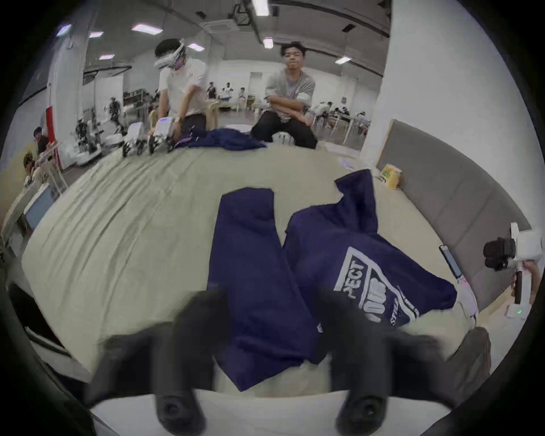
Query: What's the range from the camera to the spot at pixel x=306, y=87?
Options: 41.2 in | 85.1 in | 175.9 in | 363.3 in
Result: 41.2 in
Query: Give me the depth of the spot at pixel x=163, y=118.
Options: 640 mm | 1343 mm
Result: 640 mm
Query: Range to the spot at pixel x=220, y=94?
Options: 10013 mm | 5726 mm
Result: 5726 mm
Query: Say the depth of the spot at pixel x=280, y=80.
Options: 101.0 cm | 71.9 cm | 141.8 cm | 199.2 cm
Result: 101.0 cm
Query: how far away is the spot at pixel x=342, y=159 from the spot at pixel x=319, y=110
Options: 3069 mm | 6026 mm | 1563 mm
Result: 6026 mm
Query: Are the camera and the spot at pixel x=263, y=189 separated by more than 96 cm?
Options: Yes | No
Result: No
